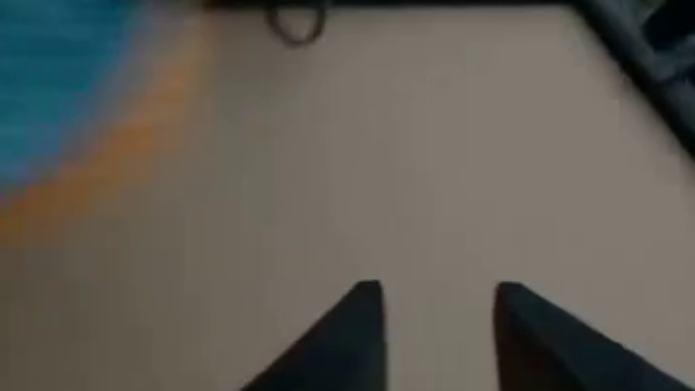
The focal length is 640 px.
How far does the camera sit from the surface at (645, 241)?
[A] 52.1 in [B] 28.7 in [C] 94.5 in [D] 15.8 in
D
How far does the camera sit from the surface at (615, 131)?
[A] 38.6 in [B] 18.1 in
B
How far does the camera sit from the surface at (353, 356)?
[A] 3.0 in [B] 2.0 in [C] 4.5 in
A
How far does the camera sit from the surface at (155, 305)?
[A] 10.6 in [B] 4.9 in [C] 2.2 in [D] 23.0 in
A
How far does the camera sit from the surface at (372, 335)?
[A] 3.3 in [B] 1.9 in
A
